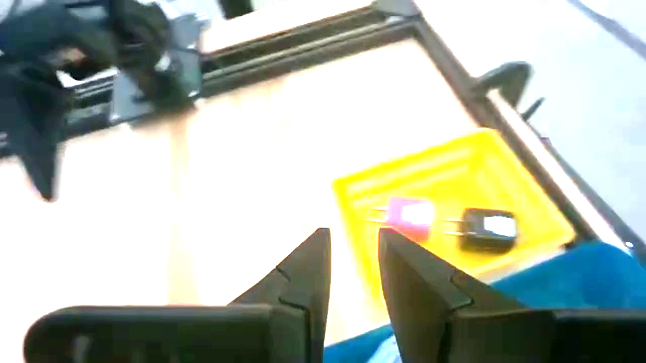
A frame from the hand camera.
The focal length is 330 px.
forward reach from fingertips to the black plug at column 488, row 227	142 mm
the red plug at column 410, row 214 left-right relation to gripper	right
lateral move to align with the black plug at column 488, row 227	right by 122 mm
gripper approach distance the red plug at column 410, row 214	159 mm
